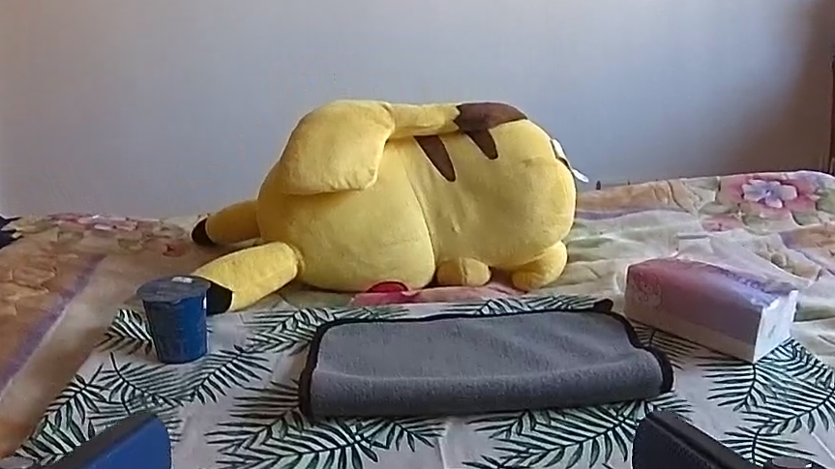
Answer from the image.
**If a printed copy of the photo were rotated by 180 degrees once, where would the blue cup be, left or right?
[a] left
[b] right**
[b]

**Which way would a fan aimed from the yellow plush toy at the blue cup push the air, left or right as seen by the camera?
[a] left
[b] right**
[a]

